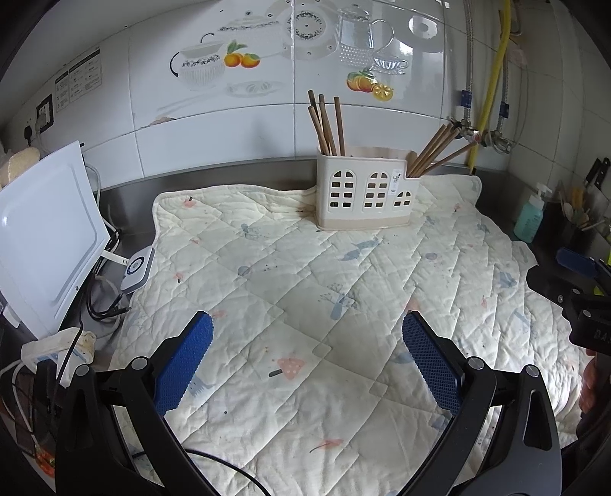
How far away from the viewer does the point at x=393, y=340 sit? 24.5 cm
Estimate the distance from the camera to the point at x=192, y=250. 37.6 cm
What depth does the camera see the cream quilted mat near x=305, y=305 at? 29.0 cm
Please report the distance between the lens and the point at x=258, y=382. 20.4 cm
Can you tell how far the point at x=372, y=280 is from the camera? 32.5 cm
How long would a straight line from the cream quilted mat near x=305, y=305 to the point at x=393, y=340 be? 11.6 cm
